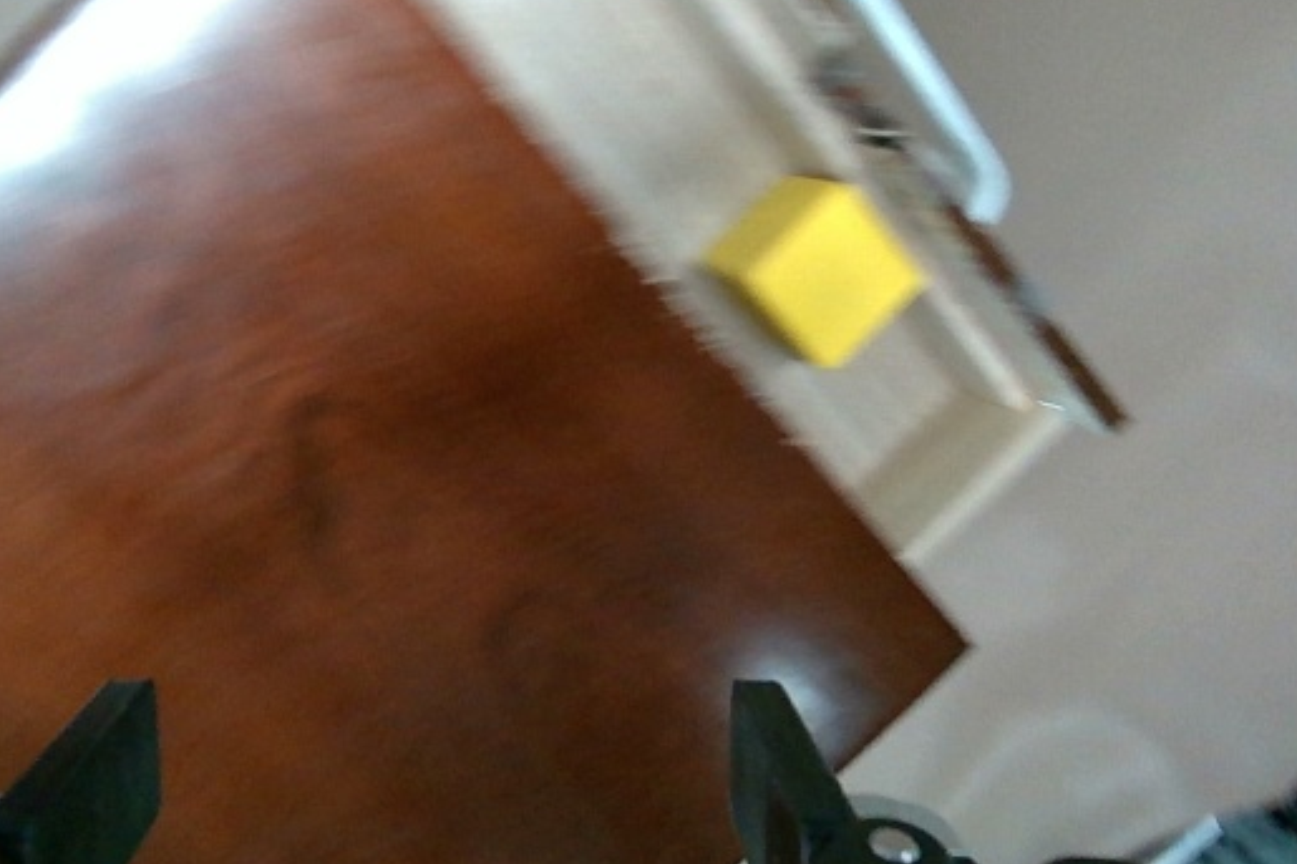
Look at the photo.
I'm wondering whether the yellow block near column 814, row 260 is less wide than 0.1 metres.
yes
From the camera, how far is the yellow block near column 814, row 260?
Looks like 35.1 centimetres.
